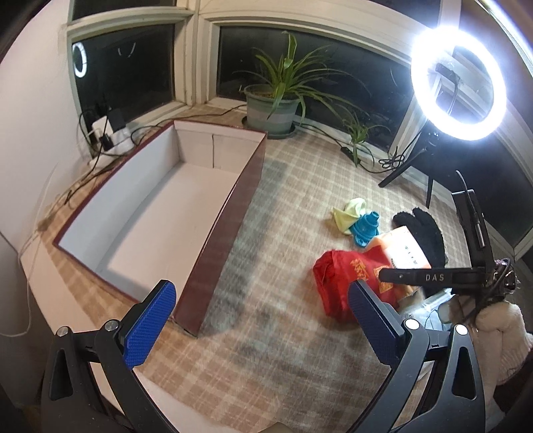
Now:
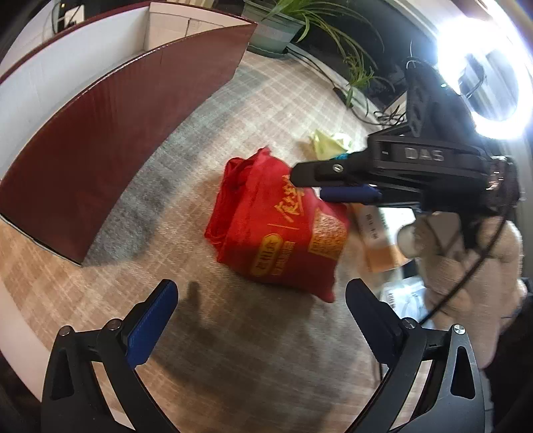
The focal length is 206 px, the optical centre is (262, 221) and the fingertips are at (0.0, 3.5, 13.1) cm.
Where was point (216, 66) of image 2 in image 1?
[252, 179]
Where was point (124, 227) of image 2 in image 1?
[222, 310]
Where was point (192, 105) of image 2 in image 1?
[241, 213]
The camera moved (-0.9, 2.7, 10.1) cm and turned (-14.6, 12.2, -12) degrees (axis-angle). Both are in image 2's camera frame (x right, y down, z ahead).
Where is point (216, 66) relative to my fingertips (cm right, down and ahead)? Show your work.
In image 1: (252, 179)
Lens distortion: too large to triangulate
Depth by eye ~ 16.9 cm
Right of the camera ~ -4.9 cm
Down from the camera ~ -16.6 cm
Offset = (right, down, depth) - fingertips = (-4.9, -16.6, 16.9) - (0.0, 3.5, 13.1) = (-4.9, -20.1, 3.8) cm
Would the fingertips close on that exact spot? no
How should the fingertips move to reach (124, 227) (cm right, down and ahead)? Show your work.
In image 1: (222, 310)
Lens distortion: too large to triangulate
Depth by eye ~ 13.0 cm
Right of the camera ~ -10.5 cm
Down from the camera ~ 0.5 cm
Offset = (right, down, depth) - fingertips = (-10.5, 0.5, 13.0) - (0.0, 3.5, 13.1) = (-10.5, -3.0, -0.1) cm
Would the fingertips close on that exact spot? no
